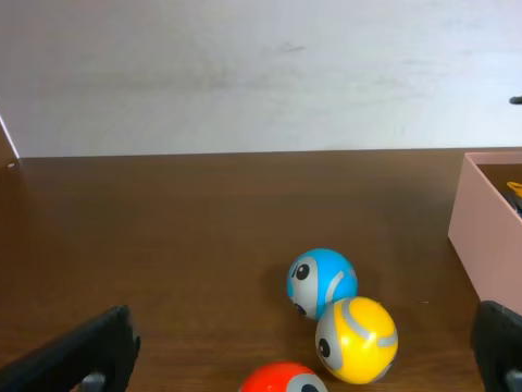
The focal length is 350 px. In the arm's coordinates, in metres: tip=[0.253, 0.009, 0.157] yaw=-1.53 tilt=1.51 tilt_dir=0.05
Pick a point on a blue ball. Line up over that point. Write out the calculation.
Blue ball: at (322, 279)
Where the gripper would land: below the picture
Offset right in the picture ~ 0.007 m
Offset up in the picture ~ 0.143 m
Picture right, in the arm's axes = (cos(yaw), sin(yaw)) = (cos(-1.53), sin(-1.53)) = (0.041, -0.999)
Picture up, in the arm's axes = (-sin(yaw), cos(yaw)) = (0.999, 0.041)
Move = offset right * picture right + offset up * picture up = 0.007 * (0.041, -0.999) + 0.143 * (0.999, 0.041) = (0.143, -0.001) m
Goal = tip + move = (0.253, 0.009) + (0.143, -0.001) = (0.396, 0.008) m
Length of the move = sqrt(0.143**2 + (-0.001)**2) = 0.143 m
Lined up before the move (within 0.02 m)? 0.143 >= 0.02, so no
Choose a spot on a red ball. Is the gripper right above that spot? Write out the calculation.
Red ball: at (281, 376)
Where the gripper would land: below the picture
Offset right in the picture ~ -0.019 m
Offset up in the picture ~ 0.059 m
Picture right, in the arm's axes = (cos(yaw), sin(yaw)) = (cos(-1.53), sin(-1.53)) = (0.041, -0.999)
Picture up, in the arm's axes = (-sin(yaw), cos(yaw)) = (0.999, 0.041)
Move = offset right * picture right + offset up * picture up = -0.019 * (0.041, -0.999) + 0.059 * (0.999, 0.041) = (0.058, 0.021) m
Goal = tip + move = (0.253, 0.009) + (0.058, 0.021) = (0.311, 0.030) m
Length of the move = sqrt(0.058**2 + 0.021**2) = 0.062 m
Lined up (within 0.02 m)? 0.062 >= 0.02, so no
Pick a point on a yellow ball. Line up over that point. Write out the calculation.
Yellow ball: at (356, 328)
Where the gripper would land: below the picture
Offset right in the picture ~ 0.028 m
Offset up in the picture ~ 0.094 m
Picture right, in the arm's axes = (cos(yaw), sin(yaw)) = (cos(-1.53), sin(-1.53)) = (0.041, -0.999)
Picture up, in the arm's axes = (-sin(yaw), cos(yaw)) = (0.999, 0.041)
Move = offset right * picture right + offset up * picture up = 0.028 * (0.041, -0.999) + 0.094 * (0.999, 0.041) = (0.095, -0.024) m
Goal = tip + move = (0.253, 0.009) + (0.095, -0.024) = (0.348, -0.015) m
Length of the move = sqrt(0.095**2 + (-0.024)**2) = 0.098 m
Lined up before the move (within 0.02 m)? 0.098 >= 0.02, so no
